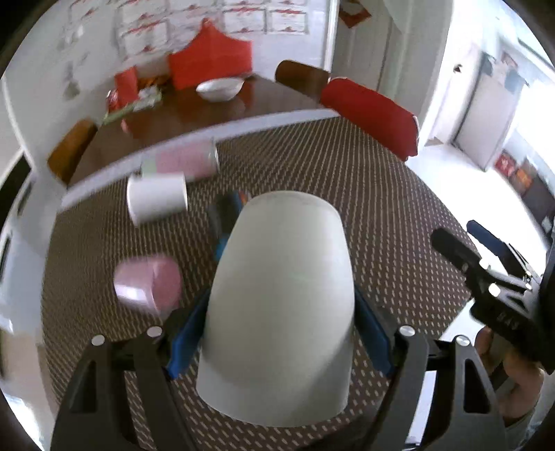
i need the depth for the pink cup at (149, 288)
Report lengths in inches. Close to 7.0 in.
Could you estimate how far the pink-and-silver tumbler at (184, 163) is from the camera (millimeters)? I'd say 311 mm.
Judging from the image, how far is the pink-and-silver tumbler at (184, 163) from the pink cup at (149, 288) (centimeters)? Best guess: 21.6 cm.
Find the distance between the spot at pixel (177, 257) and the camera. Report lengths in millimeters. It's roughly 270 mm from the lens.
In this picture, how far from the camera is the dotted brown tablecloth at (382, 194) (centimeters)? About 35.6 cm from the camera.
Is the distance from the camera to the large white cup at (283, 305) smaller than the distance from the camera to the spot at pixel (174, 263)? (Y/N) Y
